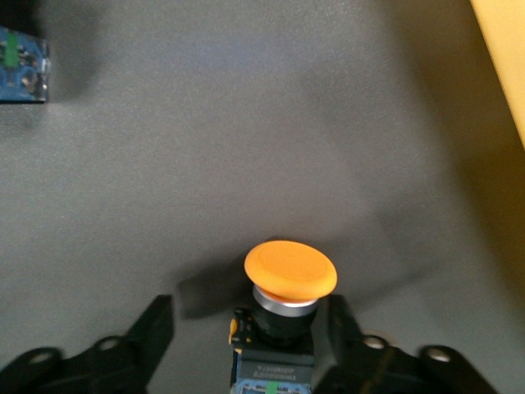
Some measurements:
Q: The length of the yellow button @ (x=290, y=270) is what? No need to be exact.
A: roughly 4 centimetres
